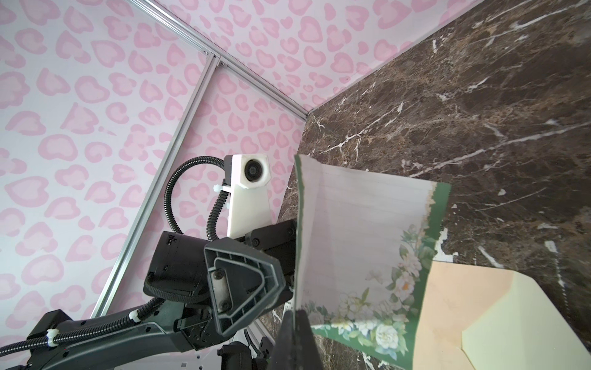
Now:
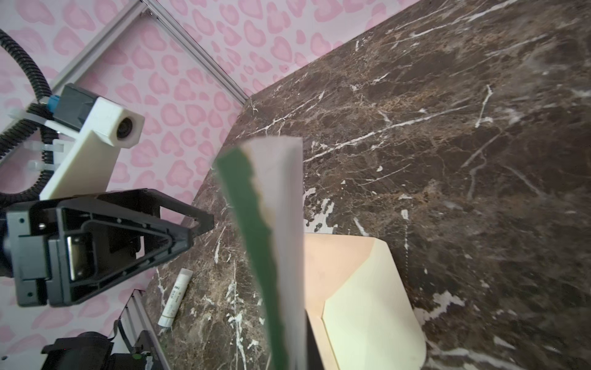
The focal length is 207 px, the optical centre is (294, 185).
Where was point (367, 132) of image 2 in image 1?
[473, 149]
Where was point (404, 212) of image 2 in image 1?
[549, 243]
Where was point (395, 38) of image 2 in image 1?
[488, 32]
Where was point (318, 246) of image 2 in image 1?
[438, 274]
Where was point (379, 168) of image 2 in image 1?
[502, 192]
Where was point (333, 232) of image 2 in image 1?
[454, 261]
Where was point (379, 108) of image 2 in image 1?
[484, 120]
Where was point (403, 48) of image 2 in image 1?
[503, 45]
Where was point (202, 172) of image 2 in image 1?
[278, 191]
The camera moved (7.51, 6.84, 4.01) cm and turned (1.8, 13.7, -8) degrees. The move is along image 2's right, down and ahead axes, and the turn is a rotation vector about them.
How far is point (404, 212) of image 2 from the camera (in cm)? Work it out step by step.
In image 1: (549, 243)
Lens distortion: small
With the camera's turn undone = (549, 243) rotated by (-1.8, -13.7, 8) degrees = (445, 262)
Shift in y = 262 - 212 = 50 px
Pixels from centre = 262 - 185 = 77 px
Depth = (focal length × move down - pixels from centre × move ahead) / shift = (207 × 6.84 - 77 × 4.01) / 50 = (1415.88 - 308.77) / 50 = 1107.11 / 50 = 22.1 cm
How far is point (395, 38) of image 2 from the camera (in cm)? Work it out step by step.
In image 1: (488, 32)
Lens distortion: small, but non-square pixels can throw off triangulation
Depth by eye ≈ 37.9 cm
